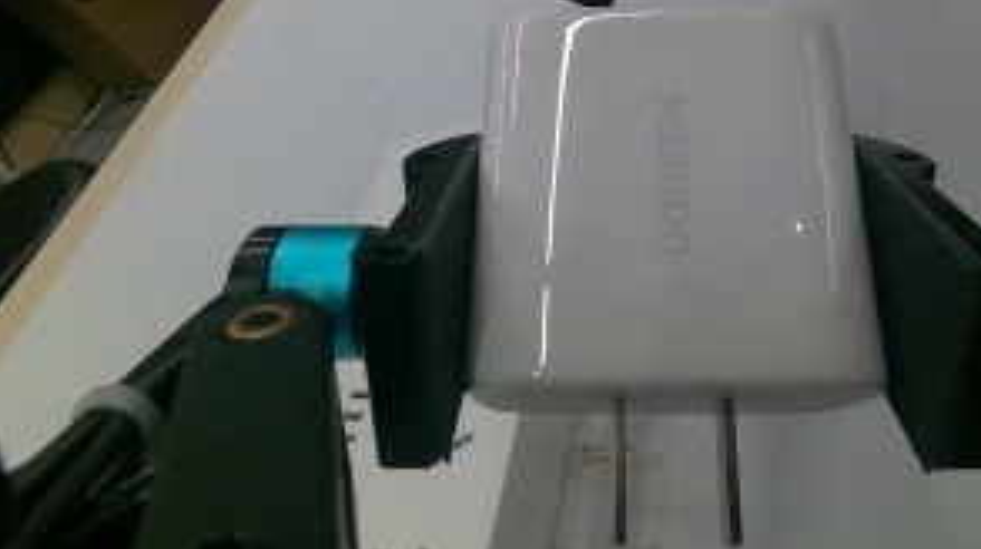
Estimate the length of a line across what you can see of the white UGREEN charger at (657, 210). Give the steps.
True size ≈ 4.7 cm
Opposite edges: (480, 210), (858, 210)
Size in pixels = 858 - 480 = 378 px
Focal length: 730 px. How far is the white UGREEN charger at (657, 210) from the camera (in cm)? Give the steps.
Depth = focal length * true size / size in pixels = 730 * 4.7 / 378 = 9.1 cm
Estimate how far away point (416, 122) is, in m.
0.34
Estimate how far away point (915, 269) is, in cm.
8.0
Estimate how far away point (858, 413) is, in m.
0.18
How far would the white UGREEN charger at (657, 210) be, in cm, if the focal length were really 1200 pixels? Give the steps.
Depth = focal length * true size / size in pixels = 1200 * 4.7 / 378 = 14.9 cm
